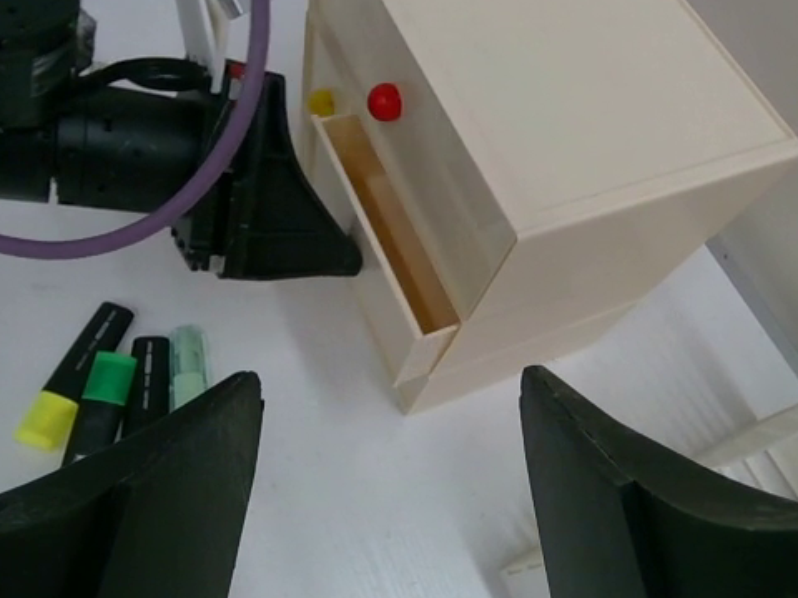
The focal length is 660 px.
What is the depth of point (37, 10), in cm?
20.6
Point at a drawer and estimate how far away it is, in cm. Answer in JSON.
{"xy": [404, 303], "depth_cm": 33.7}
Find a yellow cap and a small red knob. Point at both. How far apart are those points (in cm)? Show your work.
Yellow cap: at (47, 426), depth ≈ 40.3 cm
Small red knob: at (383, 102), depth ≈ 32.6 cm
Gap in the image plane ≈ 27.5 cm
Depth gap = 40.3 − 32.6 = 7.7 cm
Straight-line distance = √(gap in the image plane² + depth gap²) = √(27.5² + 7.7²) = 28.6 cm
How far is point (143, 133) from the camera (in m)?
0.279
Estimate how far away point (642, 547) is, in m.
0.072
